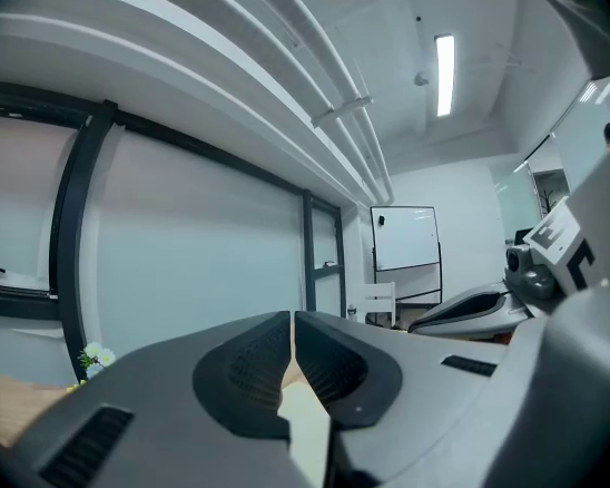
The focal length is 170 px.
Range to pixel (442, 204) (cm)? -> 248.9 cm
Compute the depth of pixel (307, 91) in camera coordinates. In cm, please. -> 71.5 cm
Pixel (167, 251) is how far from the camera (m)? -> 0.683 m
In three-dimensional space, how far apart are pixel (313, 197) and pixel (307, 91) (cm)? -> 112.8 cm
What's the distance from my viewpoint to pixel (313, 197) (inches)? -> 70.5 in
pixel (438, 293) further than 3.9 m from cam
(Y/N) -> N
